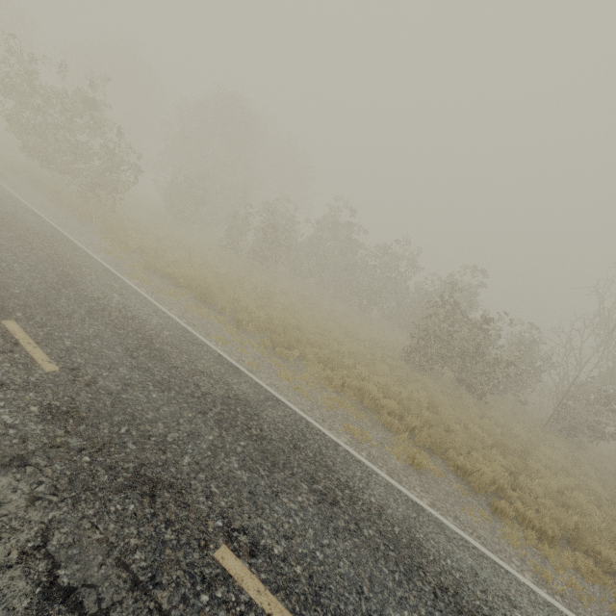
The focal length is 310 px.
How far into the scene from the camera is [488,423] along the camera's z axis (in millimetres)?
12102

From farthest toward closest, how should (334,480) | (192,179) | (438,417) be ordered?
(192,179), (438,417), (334,480)

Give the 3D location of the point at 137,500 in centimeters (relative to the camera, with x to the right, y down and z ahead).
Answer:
(-188, 213, 339)

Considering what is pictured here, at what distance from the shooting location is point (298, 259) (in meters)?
26.5

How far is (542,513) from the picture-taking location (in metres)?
7.88

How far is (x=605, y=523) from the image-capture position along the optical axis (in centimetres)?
886

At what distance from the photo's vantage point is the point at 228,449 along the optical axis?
4.73 m

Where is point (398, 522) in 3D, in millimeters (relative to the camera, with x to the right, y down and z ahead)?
(1495, 3520, 5062)

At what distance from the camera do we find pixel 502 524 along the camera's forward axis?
6.84 metres

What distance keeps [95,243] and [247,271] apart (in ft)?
27.2

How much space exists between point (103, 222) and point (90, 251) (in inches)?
212

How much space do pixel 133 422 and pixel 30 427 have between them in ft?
3.63

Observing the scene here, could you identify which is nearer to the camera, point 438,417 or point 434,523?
point 434,523

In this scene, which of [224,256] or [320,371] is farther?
[224,256]

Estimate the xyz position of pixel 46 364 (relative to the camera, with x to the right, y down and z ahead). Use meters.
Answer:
(-3.91, 0.84, 4.61)

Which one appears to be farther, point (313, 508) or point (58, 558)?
point (313, 508)

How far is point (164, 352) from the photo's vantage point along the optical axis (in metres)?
6.45

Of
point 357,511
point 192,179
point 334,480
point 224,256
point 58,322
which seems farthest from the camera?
point 192,179

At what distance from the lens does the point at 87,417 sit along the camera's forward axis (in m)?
4.08

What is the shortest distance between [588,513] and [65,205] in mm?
23070
